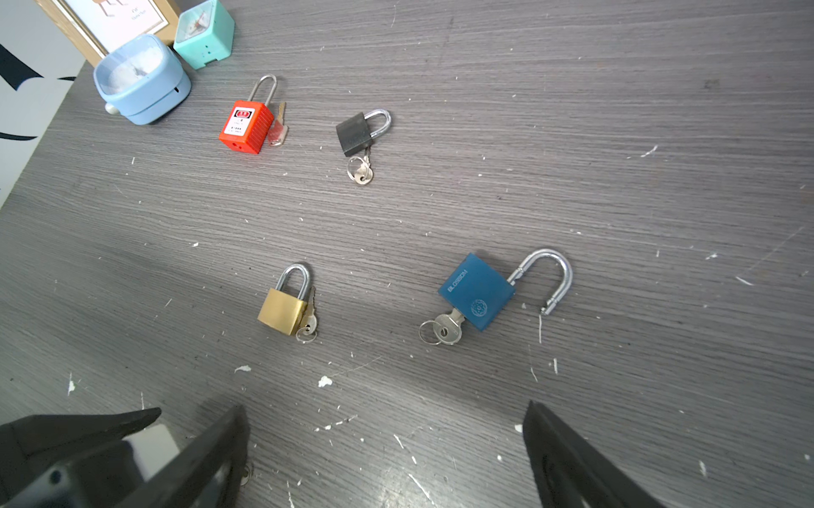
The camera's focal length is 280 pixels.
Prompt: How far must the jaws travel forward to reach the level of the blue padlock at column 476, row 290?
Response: 9.5 cm

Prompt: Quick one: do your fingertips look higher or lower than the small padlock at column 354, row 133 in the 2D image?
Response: lower

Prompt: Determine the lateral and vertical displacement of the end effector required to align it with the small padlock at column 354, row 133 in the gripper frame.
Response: 2.8 cm left, 6.5 cm up

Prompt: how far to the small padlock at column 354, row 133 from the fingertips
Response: 22.6 cm

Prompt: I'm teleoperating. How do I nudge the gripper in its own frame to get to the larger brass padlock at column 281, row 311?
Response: 8.4 cm left, 5.2 cm down, 12.5 cm forward

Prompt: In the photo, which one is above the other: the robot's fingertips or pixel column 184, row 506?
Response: the robot's fingertips

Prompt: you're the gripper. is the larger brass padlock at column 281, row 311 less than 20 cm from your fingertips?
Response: yep

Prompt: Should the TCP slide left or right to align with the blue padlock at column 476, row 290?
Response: right

